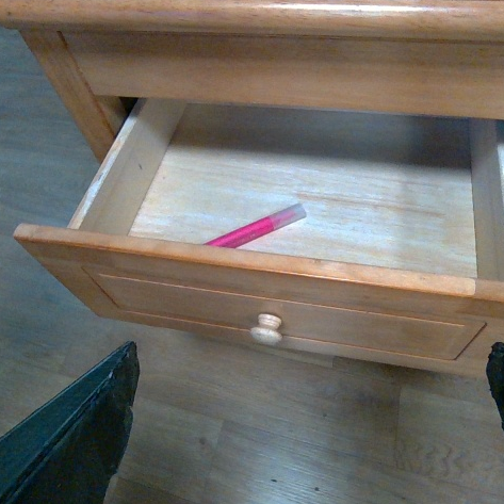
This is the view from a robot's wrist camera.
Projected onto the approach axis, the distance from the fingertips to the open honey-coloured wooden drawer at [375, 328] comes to 17 cm.
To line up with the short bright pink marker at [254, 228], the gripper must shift left.
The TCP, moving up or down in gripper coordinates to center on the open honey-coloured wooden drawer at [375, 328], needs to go 13 cm down.
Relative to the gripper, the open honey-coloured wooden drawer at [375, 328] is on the right.
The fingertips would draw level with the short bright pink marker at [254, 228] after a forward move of 29 cm.
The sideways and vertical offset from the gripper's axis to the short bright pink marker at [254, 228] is 2 cm left and 11 cm down.
